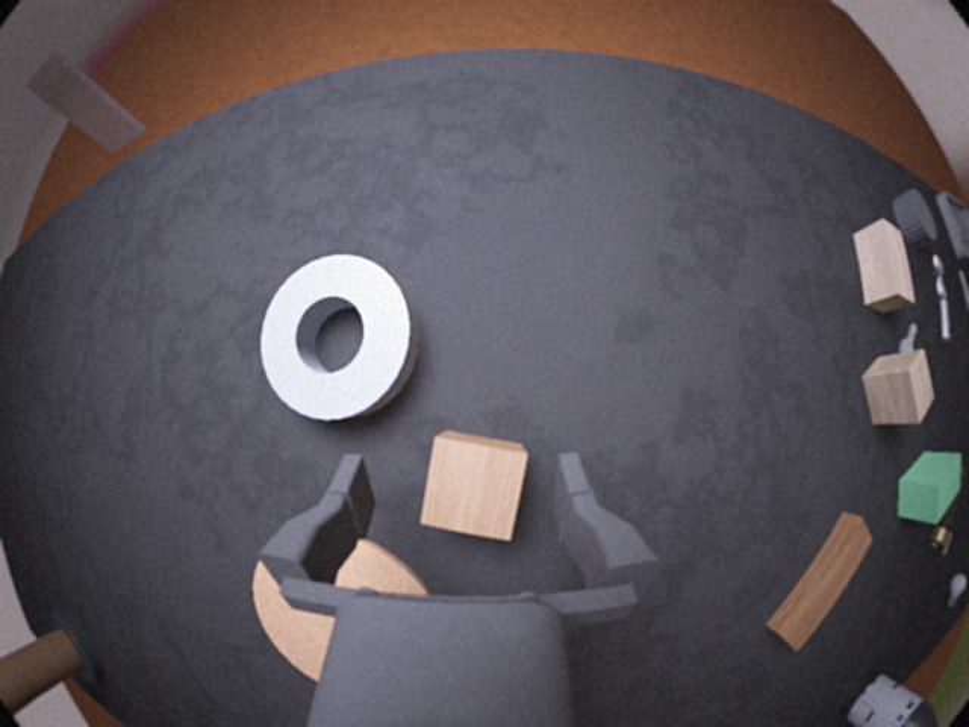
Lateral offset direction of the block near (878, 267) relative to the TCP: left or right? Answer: Right.
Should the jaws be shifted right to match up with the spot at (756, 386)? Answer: Yes.
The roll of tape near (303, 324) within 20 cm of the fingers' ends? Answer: Yes.
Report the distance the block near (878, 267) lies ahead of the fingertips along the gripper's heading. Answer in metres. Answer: 0.062 m.
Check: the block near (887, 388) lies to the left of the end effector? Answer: No.
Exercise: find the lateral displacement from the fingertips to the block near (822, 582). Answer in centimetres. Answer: 19.8 cm to the right.
